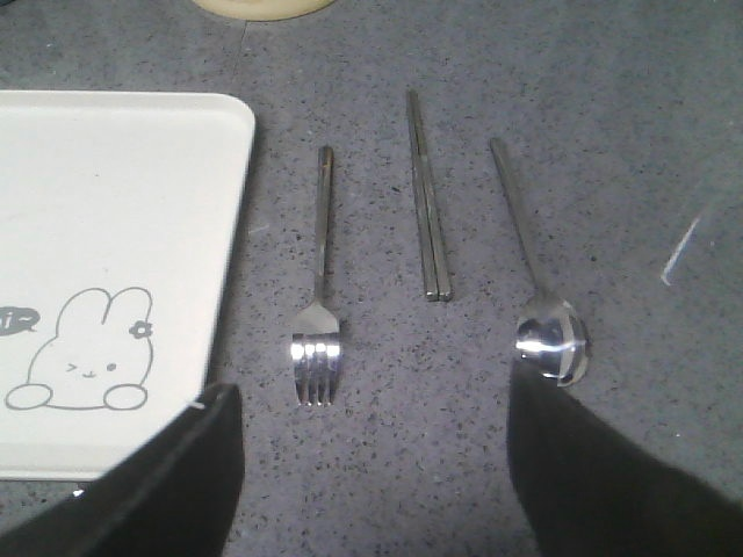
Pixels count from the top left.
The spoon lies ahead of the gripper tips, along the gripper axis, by 17.3 cm.
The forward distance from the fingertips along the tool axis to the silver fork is 17.4 cm.
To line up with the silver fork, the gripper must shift left.
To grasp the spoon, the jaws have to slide right.
